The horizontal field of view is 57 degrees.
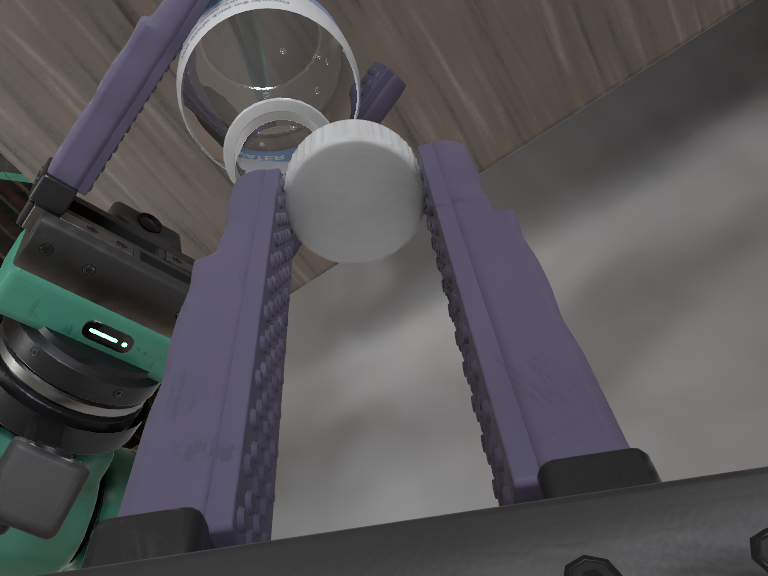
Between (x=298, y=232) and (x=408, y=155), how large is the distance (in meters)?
0.030

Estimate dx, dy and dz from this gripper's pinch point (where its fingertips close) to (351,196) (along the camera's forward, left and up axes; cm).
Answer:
(-1.1, 0.0, -0.3)

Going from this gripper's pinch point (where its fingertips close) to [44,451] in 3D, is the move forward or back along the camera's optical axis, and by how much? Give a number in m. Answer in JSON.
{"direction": "forward", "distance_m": 0.036}

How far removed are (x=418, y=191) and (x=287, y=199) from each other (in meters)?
0.029

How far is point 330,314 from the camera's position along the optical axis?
0.567m

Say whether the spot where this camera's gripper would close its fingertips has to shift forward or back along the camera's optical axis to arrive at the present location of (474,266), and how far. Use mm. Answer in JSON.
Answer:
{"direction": "back", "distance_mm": 52}

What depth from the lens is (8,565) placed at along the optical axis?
0.914 feet

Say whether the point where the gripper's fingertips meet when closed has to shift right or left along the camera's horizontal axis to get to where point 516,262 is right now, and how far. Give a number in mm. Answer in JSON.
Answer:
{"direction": "right", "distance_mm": 29}

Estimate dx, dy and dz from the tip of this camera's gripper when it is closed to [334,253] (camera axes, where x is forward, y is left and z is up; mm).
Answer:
(-3, 4, -16)

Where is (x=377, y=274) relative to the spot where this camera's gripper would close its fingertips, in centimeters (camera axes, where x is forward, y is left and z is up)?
(40.9, -0.2, -1.3)

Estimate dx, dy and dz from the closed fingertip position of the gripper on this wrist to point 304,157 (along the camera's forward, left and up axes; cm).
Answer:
(-1.6, 1.0, 0.4)

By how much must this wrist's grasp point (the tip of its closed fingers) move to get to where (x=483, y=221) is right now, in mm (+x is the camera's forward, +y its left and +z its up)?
(-40, -25, -12)

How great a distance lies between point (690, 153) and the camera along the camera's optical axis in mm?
494

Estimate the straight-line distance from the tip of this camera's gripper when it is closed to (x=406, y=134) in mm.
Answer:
242

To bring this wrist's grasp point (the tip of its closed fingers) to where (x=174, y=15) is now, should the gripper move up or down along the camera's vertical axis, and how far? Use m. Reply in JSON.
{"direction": "up", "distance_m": 0.065}

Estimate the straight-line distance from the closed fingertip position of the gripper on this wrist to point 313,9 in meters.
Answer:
0.094

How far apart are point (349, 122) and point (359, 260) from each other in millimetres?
32

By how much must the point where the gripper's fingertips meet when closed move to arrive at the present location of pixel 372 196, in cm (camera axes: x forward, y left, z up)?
(-1.1, -0.5, -0.3)

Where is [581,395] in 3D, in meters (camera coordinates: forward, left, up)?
(0.087, -0.025, -0.013)

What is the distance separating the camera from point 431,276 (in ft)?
1.764
